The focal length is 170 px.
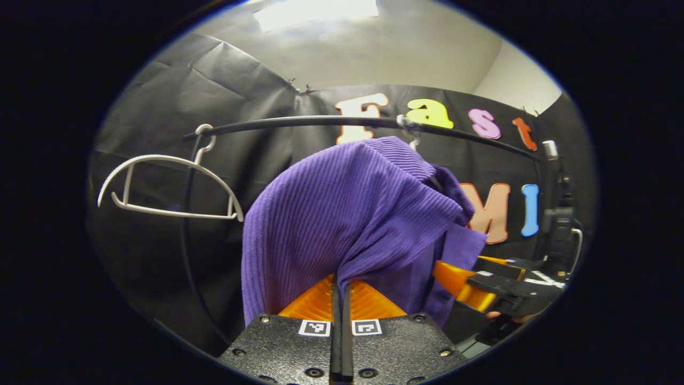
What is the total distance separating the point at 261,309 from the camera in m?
0.075

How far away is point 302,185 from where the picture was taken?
101 mm

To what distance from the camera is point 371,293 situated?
0.329 feet

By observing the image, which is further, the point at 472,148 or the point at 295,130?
the point at 295,130

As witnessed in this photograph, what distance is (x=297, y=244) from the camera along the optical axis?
0.106 metres

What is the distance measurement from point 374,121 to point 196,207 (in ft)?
1.565

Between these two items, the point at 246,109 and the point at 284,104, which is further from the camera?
the point at 284,104

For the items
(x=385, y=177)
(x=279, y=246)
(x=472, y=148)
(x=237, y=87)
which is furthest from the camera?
(x=472, y=148)

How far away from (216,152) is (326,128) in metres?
0.496

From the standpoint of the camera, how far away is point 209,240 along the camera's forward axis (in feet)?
1.212

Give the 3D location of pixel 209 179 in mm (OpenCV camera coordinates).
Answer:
(-376, -50, 378)

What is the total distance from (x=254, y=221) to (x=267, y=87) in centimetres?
84.0

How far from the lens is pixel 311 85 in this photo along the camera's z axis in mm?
867

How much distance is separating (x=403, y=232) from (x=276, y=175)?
604 millimetres

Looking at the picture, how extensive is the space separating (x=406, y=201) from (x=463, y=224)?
0.160 m

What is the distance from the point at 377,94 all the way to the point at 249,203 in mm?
781

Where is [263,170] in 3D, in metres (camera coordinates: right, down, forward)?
(-0.292, -0.102, 0.586)

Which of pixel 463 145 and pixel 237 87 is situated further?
pixel 463 145

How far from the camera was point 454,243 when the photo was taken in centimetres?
20.0

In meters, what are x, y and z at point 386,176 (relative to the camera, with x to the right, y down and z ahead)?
(0.032, -0.015, 0.118)

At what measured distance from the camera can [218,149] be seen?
1.349ft

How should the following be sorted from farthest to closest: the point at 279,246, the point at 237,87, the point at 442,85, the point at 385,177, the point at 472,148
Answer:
1. the point at 442,85
2. the point at 472,148
3. the point at 237,87
4. the point at 385,177
5. the point at 279,246

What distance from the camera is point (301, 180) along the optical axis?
0.100m
